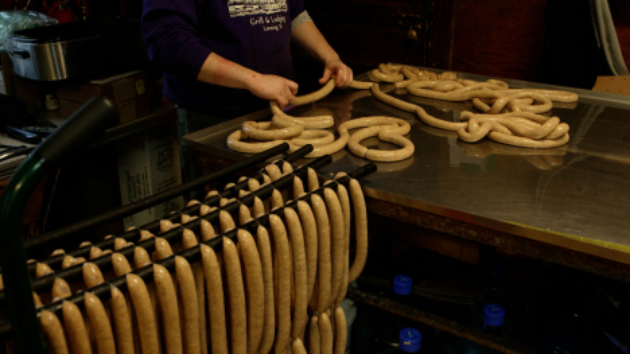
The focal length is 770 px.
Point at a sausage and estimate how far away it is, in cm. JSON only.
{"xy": [298, 272], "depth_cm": 145.7}
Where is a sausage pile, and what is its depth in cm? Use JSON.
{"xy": [474, 127], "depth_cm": 190.0}
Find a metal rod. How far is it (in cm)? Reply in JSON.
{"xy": [210, 242], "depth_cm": 133.3}
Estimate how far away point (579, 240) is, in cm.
147.5
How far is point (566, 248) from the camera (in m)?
1.495
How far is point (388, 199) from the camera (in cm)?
163.4
